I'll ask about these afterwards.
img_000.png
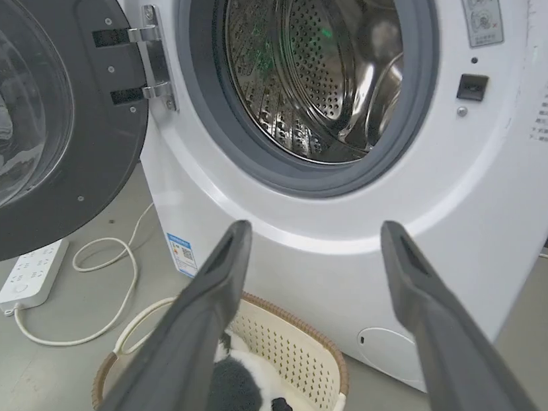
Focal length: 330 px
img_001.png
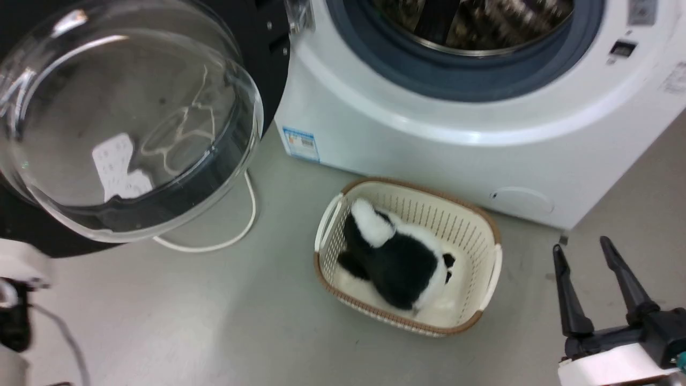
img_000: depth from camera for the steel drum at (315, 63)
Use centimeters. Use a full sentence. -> The estimated depth of the steel drum at (315, 63) from the camera is 70.9 centimetres.
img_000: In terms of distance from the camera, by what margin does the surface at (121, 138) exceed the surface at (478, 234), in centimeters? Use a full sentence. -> Measured from the camera, the surface at (121, 138) sits behind the surface at (478, 234) by 17.9 centimetres.
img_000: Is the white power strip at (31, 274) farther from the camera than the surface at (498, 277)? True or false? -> True.
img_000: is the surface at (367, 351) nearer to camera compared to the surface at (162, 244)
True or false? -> True.
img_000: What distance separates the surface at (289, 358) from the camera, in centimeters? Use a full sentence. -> The camera depth at the surface at (289, 358) is 51.0 centimetres.
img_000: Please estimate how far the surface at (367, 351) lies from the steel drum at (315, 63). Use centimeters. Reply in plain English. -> Straight-line distance, the surface at (367, 351) to the steel drum at (315, 63): 58.4 centimetres.
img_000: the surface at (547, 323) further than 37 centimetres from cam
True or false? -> True.
